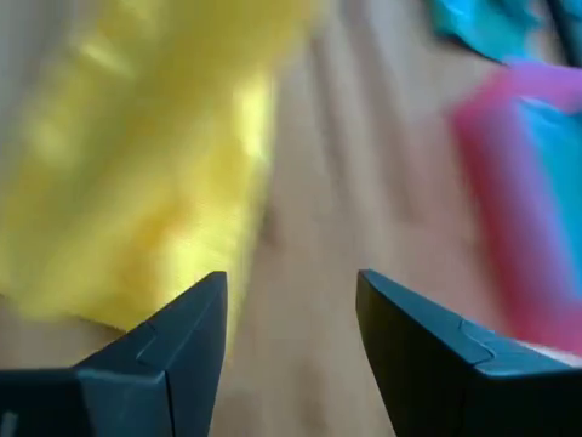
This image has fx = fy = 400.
Operator: Which way is the soft yellow microfiber cloth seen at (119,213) from the fingertips, left or right, and how far? Roughly is fine. Don't use digits.
Robot: Ninety-three millimetres left.
Operator: Determine if the end effector, advanced 60 millimetres along its pointing direction, would still be short of the soft yellow microfiber cloth.
Robot: Yes.
